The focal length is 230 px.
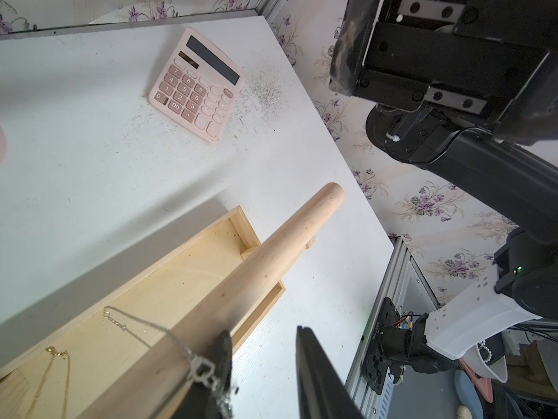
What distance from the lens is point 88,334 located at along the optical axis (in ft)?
0.797

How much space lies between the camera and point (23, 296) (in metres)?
0.220

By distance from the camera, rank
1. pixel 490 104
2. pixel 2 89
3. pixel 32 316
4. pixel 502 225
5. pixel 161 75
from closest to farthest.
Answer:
pixel 490 104 < pixel 32 316 < pixel 2 89 < pixel 161 75 < pixel 502 225

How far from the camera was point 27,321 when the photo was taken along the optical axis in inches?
8.60

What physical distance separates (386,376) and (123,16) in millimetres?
836

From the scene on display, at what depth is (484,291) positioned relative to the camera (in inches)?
14.32

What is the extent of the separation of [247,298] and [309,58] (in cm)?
69.3

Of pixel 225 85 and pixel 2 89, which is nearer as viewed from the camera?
pixel 2 89

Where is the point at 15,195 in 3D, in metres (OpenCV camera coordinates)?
(-0.276, -0.014, 0.232)

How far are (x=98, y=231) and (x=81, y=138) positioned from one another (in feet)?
0.368

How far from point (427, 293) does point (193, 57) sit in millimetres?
899

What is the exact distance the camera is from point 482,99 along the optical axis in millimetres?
171

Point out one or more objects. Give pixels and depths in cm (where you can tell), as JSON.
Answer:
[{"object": "gold necklace", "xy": [55, 352]}, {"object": "calculator", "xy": [196, 85], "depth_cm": 38.0}]

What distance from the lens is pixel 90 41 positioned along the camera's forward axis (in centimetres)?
31.2

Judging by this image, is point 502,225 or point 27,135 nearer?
point 27,135

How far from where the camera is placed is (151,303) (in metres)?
0.288

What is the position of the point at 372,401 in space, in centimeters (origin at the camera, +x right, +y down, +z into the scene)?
(19.6, 37.6, 50.8)

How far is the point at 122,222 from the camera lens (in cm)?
29.0
